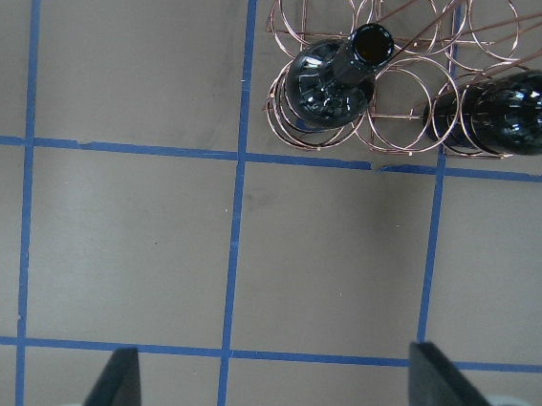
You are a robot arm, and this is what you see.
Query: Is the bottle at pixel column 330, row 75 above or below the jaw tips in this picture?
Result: In the picture, the bottle at pixel column 330, row 75 is above the jaw tips.
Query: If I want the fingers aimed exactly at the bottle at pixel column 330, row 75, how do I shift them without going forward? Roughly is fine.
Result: 55 mm to the right and 127 mm up, then it's aligned.
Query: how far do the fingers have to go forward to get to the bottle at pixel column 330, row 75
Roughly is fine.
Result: Approx. 175 mm.
